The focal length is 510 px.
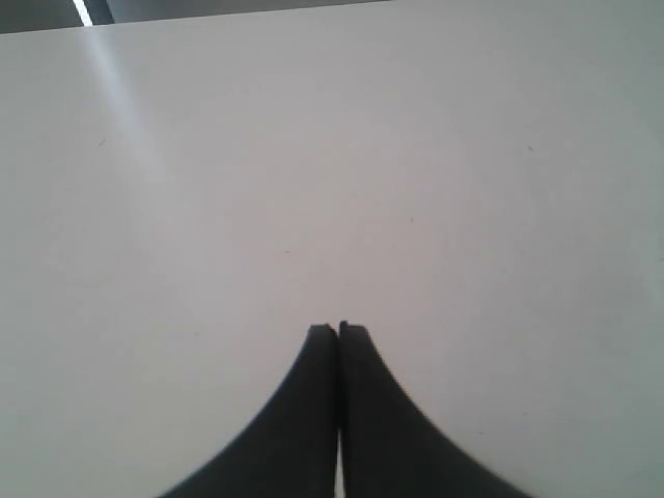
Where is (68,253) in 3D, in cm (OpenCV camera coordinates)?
(-18.0, 1.9, 35.5)

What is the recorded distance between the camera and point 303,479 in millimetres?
62

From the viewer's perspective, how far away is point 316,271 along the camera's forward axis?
12.68 inches

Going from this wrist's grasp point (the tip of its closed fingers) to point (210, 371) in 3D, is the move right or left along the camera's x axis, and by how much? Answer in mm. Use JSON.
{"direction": "left", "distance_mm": 66}

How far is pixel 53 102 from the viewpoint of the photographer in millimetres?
539

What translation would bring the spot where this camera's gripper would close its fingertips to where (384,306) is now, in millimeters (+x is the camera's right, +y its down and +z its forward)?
(30, 15, 177)

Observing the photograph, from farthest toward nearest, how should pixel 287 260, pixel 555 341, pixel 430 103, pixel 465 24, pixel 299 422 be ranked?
pixel 465 24 → pixel 430 103 → pixel 287 260 → pixel 555 341 → pixel 299 422

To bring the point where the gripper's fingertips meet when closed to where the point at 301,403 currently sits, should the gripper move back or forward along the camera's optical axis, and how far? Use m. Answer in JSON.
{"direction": "back", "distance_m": 0.037}

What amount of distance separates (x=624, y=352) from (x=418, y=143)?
0.721 ft

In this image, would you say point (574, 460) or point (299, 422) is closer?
point (299, 422)

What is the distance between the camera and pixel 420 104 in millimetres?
470

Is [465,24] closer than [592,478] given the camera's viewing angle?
No

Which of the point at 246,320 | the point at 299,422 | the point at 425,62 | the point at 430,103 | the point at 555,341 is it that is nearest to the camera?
the point at 299,422

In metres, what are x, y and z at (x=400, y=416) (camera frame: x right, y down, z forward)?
(0.011, 0.029, 0.079)

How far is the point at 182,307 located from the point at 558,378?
21.1cm

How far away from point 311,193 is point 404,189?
6.9cm

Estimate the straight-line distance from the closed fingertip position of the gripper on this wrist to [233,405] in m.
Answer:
0.159

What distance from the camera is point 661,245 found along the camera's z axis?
1.030 ft

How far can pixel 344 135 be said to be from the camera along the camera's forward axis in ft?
1.448

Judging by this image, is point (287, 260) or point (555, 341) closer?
point (555, 341)

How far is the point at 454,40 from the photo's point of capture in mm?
568

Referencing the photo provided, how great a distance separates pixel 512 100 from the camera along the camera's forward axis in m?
0.460

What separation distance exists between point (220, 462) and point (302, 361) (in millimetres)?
30

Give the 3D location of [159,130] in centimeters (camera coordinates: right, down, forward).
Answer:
(-15.9, -8.9, 47.5)

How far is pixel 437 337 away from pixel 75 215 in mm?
282

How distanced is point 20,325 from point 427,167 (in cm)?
29.4

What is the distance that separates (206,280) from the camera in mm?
324
